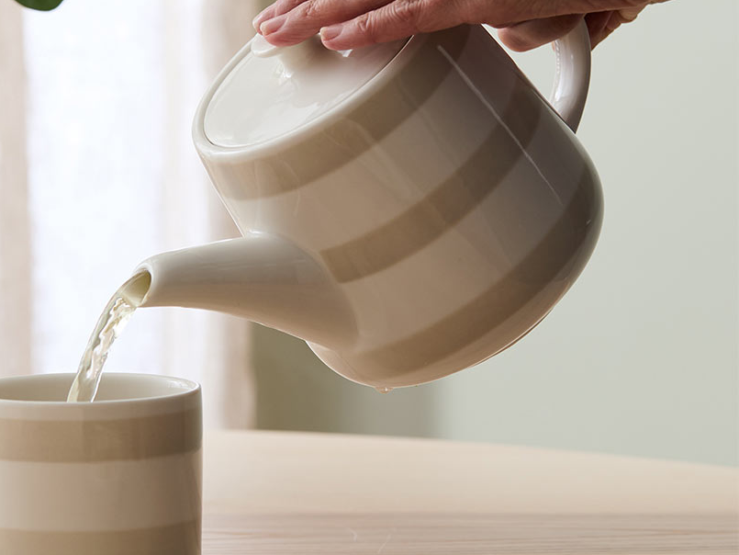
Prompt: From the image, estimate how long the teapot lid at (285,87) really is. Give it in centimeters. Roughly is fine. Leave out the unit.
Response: 8

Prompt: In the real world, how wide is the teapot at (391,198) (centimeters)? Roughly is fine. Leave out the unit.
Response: 18

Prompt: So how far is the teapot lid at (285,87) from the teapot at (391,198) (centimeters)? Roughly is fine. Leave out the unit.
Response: 7

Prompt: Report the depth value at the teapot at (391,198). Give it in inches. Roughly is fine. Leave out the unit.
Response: 27

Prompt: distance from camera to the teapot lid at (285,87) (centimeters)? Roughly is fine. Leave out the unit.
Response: 73

